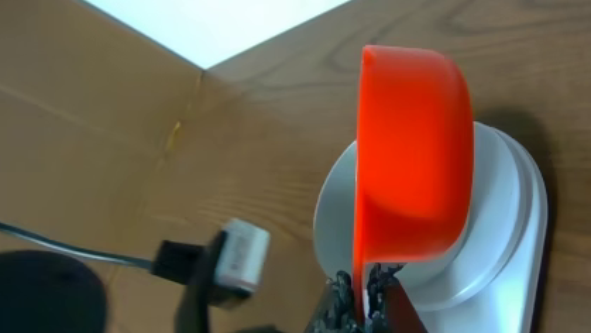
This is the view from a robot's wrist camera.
the depth at the cardboard wall near (x=30, y=113)?
A) 45cm B) 90cm
-> B
How much distance separates the camera from the orange scoop near (x=413, y=155)?
A) 9cm B) 15cm C) 3cm D) 5cm
-> A
For my depth test, please say which of the surface at (x=261, y=16) and the surface at (x=253, y=240) is the farther object.
A) the surface at (x=261, y=16) B) the surface at (x=253, y=240)
-> A
